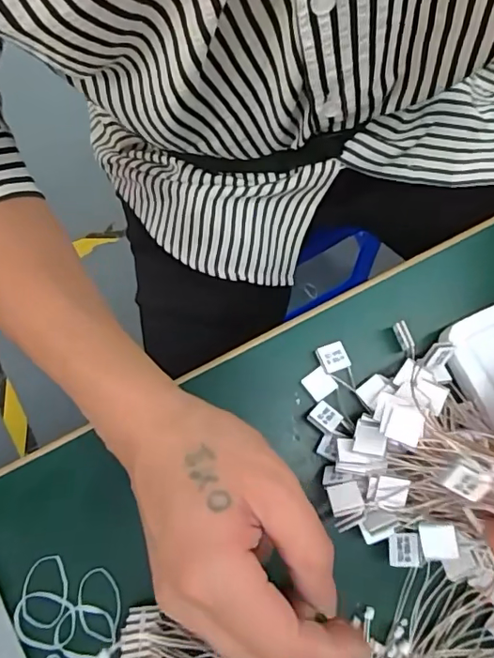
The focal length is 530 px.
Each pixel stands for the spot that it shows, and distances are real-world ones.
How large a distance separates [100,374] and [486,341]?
20.6cm

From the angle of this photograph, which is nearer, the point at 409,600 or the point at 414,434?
the point at 414,434

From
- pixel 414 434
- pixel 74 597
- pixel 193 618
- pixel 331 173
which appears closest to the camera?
pixel 193 618

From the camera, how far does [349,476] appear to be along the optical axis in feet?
0.88

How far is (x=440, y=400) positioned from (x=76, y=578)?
0.697 ft

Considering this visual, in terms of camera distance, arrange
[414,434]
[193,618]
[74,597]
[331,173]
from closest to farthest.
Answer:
1. [193,618]
2. [414,434]
3. [74,597]
4. [331,173]

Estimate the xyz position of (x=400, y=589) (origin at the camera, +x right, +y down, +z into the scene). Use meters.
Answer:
(0.081, 0.138, 0.278)

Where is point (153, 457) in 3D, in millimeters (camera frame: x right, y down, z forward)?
(-42, 58, 235)

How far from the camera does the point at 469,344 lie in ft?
0.93

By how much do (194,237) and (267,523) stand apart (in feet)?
1.01

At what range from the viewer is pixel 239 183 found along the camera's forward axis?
453 mm

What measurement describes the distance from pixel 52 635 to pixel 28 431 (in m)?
0.80

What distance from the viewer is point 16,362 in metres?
1.01

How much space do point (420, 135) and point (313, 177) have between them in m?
0.10

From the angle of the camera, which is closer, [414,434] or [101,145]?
[414,434]

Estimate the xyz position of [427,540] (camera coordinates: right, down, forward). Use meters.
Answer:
(0.083, 0.097, 0.243)

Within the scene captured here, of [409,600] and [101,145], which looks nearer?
[409,600]

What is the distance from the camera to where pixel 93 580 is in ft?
0.90

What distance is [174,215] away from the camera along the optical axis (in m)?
0.48

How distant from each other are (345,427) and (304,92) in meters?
0.20

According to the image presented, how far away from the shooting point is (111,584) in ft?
0.90

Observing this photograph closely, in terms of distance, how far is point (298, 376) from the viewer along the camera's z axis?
303mm

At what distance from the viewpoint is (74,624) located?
0.27 metres
